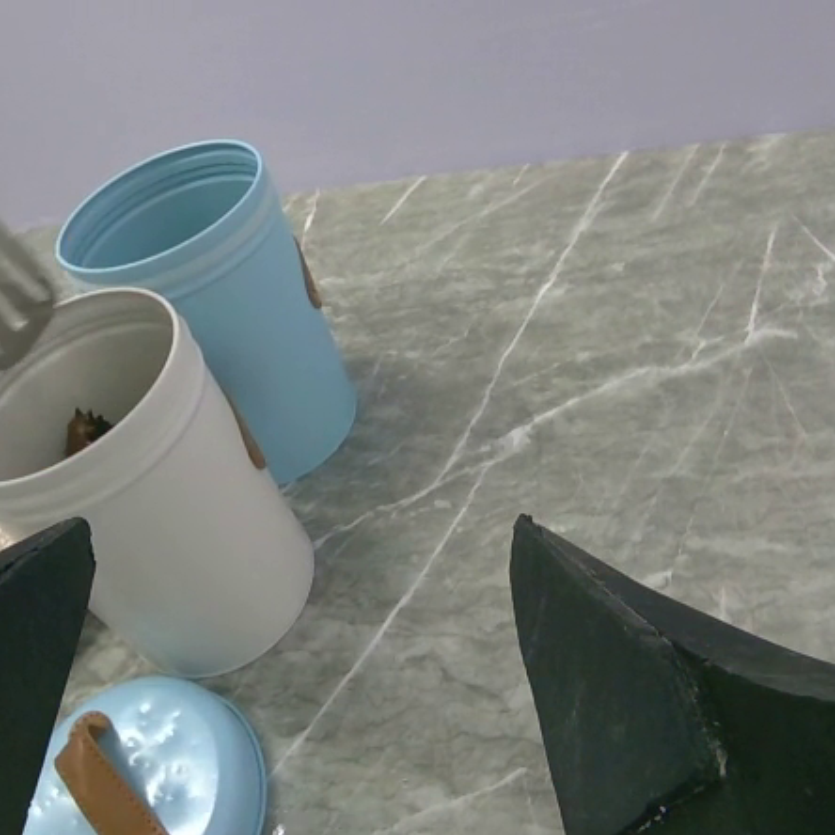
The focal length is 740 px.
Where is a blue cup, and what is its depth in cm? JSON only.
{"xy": [189, 211], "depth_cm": 39.9}
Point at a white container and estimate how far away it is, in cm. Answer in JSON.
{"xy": [202, 546], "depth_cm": 29.8}
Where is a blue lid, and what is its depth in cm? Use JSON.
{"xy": [181, 743], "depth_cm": 30.4}
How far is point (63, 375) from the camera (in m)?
0.33
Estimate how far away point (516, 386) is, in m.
0.41
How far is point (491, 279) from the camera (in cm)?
47.9
